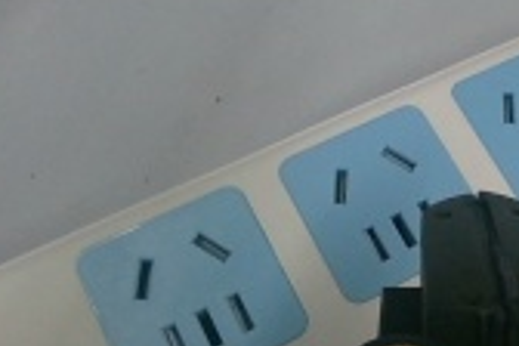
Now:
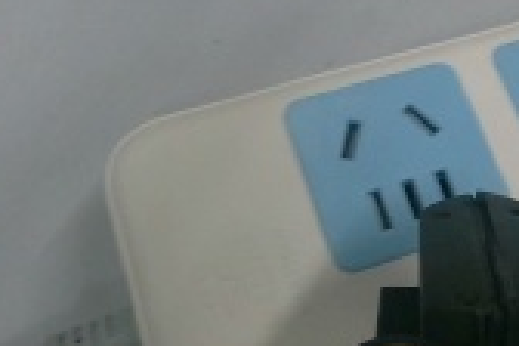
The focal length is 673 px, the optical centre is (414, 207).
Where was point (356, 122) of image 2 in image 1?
[148, 259]
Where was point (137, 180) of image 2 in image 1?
out of view
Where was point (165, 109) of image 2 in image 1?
out of view
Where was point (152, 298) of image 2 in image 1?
out of view
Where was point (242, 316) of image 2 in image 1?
out of view
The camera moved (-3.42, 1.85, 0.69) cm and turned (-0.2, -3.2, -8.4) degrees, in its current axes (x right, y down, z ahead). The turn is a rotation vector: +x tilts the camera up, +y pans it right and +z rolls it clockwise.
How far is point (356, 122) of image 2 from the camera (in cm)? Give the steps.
Same point in image 1: (148, 259)
Lens distortion: small
With the camera's turn undone = (148, 259) rotated by (0.2, 3.2, 8.4) degrees = (186, 220)
Shift in x = 186 − 356 = -170 px
Pixels from centre = 186 − 414 = -228 px
Depth = (focal length × move right − pixels from centre × move ahead) ÷ shift = (673 × (-3.42) − (-228) × 0.69) ÷ (-170) = (-2301.66 − (-157.32)) ÷ (-170) = -2144.34 ÷ (-170) = 12.6 cm
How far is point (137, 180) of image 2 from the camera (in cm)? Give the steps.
Same point in image 1: out of view, so can't triangulate
Estimated depth ≈ 11.7 cm
